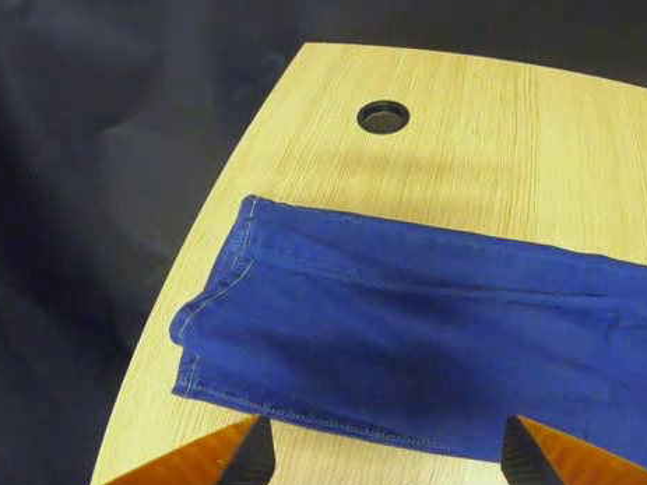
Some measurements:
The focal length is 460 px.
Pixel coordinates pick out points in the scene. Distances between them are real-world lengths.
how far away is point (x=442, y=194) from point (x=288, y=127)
Straight line: 15.3 cm.

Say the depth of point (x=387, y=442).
It's 21.9 cm away.

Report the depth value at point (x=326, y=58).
I'd estimate 43.7 cm.

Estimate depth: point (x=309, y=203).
About 32.2 cm.

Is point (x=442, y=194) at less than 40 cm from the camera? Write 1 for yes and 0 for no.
1

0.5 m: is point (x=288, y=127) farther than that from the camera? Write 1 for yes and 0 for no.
0

